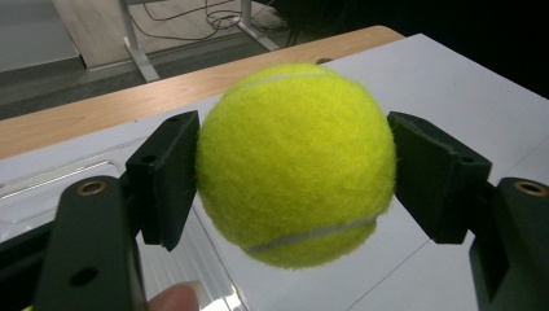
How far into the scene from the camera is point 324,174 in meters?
0.079

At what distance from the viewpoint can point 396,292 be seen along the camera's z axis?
9.29 inches

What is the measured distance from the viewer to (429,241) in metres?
0.271

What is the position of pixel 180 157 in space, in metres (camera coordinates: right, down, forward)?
(-0.030, 0.001, 0.089)

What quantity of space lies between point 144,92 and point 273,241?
0.405 m

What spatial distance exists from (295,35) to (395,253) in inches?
79.87

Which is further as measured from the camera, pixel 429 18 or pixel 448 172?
pixel 429 18

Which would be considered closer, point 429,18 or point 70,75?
point 429,18

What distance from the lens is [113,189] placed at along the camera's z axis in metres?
0.072

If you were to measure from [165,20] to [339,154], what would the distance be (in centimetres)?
235.1

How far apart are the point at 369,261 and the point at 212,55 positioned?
5.833ft

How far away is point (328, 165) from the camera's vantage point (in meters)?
0.080

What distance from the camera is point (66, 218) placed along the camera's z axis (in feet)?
0.205

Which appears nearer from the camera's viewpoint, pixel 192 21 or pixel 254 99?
pixel 254 99

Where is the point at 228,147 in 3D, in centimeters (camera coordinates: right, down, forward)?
(-1.4, -0.3, 8.7)

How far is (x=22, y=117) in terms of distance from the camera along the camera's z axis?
1.195 ft

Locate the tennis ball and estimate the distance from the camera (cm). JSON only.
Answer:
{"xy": [294, 161], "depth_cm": 7.9}

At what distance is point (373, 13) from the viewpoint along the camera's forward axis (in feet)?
4.873
